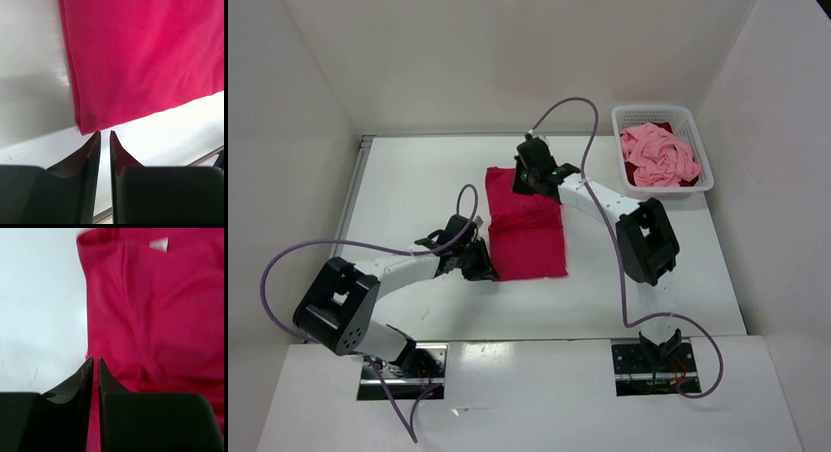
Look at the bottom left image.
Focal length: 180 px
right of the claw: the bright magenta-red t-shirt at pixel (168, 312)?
yes
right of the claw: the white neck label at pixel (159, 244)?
yes
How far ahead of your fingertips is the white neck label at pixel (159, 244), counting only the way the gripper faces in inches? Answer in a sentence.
In the gripper's forward direction, the gap from the tips to the white neck label at pixel (159, 244) measures 5.5 in.
